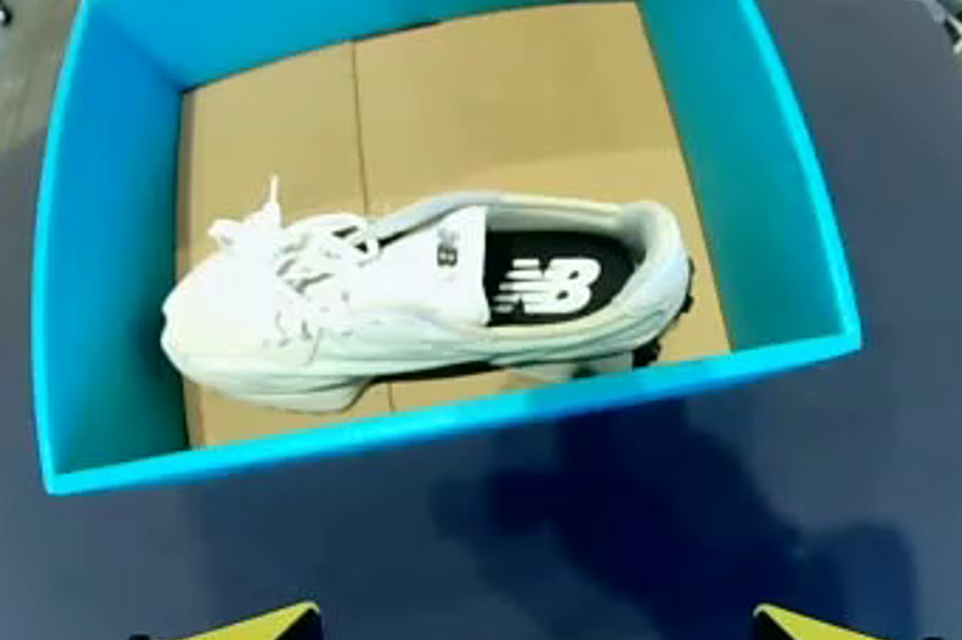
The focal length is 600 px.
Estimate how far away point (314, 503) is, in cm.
34.7
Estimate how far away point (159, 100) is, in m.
0.321
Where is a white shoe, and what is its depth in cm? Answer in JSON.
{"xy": [418, 305], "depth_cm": 24.4}
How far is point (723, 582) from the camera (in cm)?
35.0
